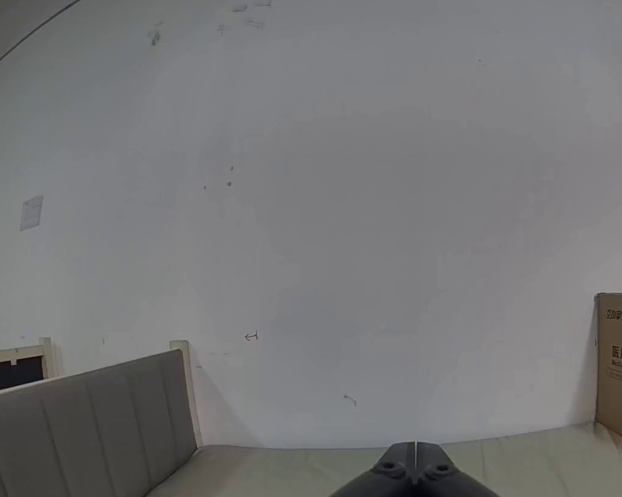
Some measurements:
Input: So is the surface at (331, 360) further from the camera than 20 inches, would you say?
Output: Yes
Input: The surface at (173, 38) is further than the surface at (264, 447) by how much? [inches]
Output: About 15.9 inches
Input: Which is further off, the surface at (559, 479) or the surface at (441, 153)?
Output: The surface at (441, 153)
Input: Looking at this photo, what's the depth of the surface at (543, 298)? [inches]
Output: About 38.5 inches
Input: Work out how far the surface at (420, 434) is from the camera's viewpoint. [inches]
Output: About 39.6 inches
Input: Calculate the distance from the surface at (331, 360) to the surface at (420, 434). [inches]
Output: About 15.9 inches
